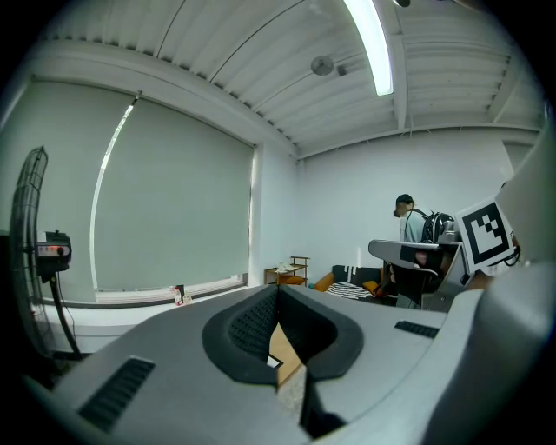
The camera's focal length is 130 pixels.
The 3D distance between point (x=268, y=169) and point (x=294, y=148) comes to 3.5 feet.
The distance from point (x=289, y=106) to point (x=219, y=190) is 5.5 feet.
Depth comparison of point (x=364, y=203) and point (x=294, y=148): the farther is point (x=294, y=148).
Between point (x=196, y=122) and point (x=268, y=169), the one closer to the camera is point (x=196, y=122).
Of point (x=360, y=150) and point (x=219, y=190), the shallower in depth is point (x=219, y=190).
Looking through the camera, point (x=289, y=106) is about 5.5 feet away.
The distance from point (x=196, y=122) to point (x=360, y=150) is 9.5 feet.
